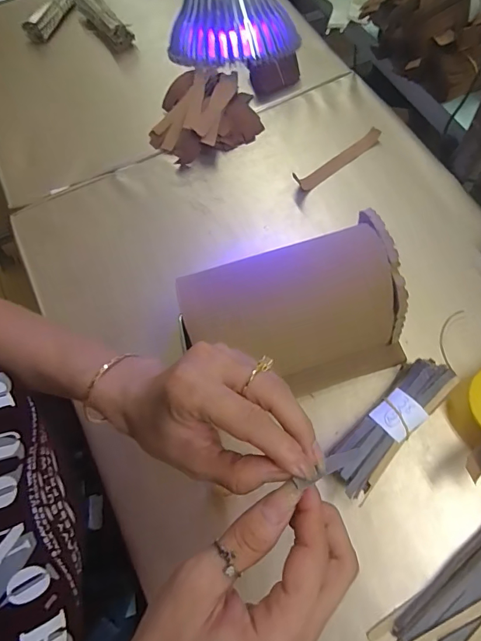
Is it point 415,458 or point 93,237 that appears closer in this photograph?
point 415,458

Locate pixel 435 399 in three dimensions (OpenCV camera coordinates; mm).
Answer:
(191, 75, 381)

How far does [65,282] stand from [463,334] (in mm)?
457

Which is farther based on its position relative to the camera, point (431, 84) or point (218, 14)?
point (431, 84)

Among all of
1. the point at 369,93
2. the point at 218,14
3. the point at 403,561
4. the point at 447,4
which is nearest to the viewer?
the point at 218,14

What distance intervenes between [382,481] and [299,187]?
0.363m

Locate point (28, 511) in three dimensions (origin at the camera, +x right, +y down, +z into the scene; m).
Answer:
(-0.124, 0.115, 0.281)

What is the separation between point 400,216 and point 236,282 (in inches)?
10.08

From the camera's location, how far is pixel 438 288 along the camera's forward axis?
0.465 meters

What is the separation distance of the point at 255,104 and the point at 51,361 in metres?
0.479

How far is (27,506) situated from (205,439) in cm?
12.5

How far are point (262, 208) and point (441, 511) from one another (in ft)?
1.294

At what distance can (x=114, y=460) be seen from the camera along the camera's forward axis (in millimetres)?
437

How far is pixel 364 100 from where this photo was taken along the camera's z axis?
0.585m

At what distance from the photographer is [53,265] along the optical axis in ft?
1.737

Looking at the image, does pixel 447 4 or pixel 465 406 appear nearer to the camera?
pixel 465 406

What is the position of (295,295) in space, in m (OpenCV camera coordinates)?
(0.058, -0.026, 0.406)

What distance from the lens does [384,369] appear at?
0.429 metres

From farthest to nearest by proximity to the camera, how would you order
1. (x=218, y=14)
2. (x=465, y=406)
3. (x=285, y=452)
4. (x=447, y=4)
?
(x=447, y=4) > (x=465, y=406) > (x=218, y=14) > (x=285, y=452)

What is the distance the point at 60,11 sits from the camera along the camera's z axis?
72.7 centimetres

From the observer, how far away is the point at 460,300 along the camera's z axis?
1.476 ft

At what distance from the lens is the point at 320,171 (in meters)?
0.541

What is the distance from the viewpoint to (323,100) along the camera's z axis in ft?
1.943
